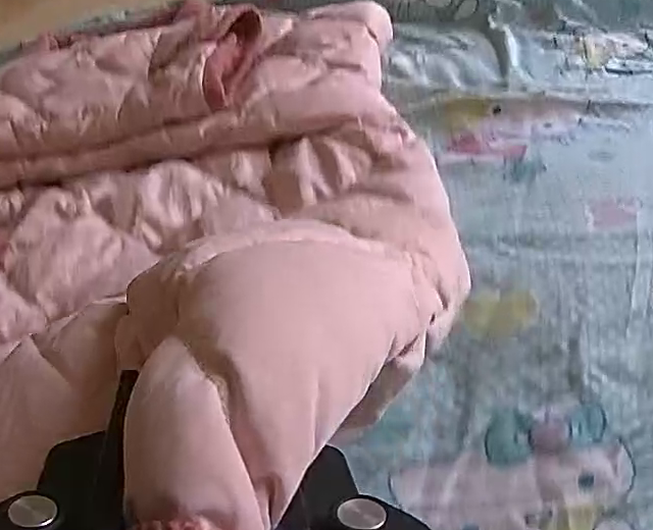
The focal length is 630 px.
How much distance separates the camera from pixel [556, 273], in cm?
29.7 cm.
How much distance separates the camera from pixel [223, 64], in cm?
40.9 cm.
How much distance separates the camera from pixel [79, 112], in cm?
40.3 cm.
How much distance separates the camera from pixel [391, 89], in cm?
47.0 cm.
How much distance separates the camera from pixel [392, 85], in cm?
47.6 cm.
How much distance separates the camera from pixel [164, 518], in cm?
7.0 cm.
